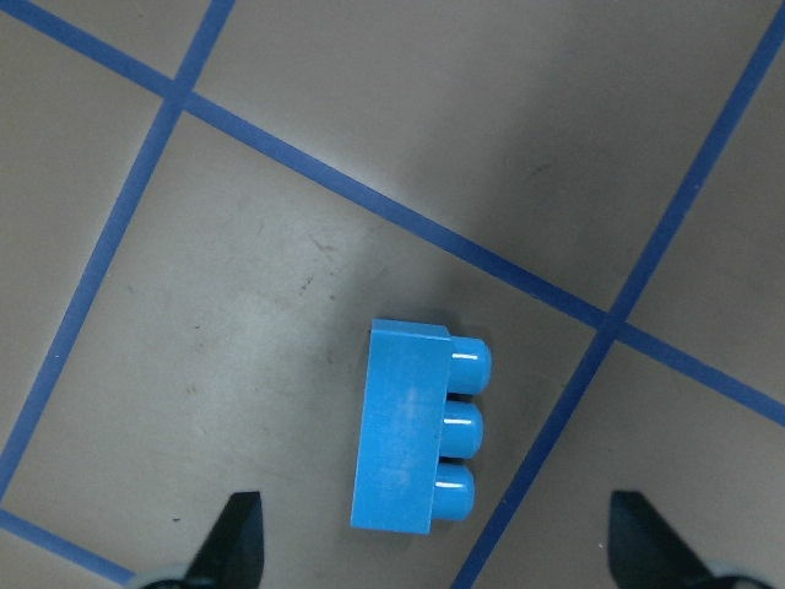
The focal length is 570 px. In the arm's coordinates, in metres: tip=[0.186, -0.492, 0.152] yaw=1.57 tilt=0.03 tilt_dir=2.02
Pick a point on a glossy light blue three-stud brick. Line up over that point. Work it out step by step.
Glossy light blue three-stud brick: at (412, 430)
Spot straight below the gripper: (418, 400)
Error right in the image ~ -0.003 m
Error up in the image ~ -0.014 m
Image right, in the arm's axes = (cos(yaw), sin(yaw)) = (cos(1.57), sin(1.57)) = (0.001, 1.000)
Image up, in the arm's axes = (-sin(yaw), cos(yaw)) = (-1.000, 0.001)
Move = error right * image right + error up * image up = -0.003 * (0.001, 1.000) + (-0.014) * (-1.000, 0.001) = (0.014, -0.003) m
Target = tip + move = (0.186, -0.492) + (0.014, -0.003) = (0.200, -0.495) m
Distance to move = sqrt(0.014**2 + (-0.003)**2) = 0.014 m
Already lined up (within 0.02 m)? 0.014 < 0.02, so yes
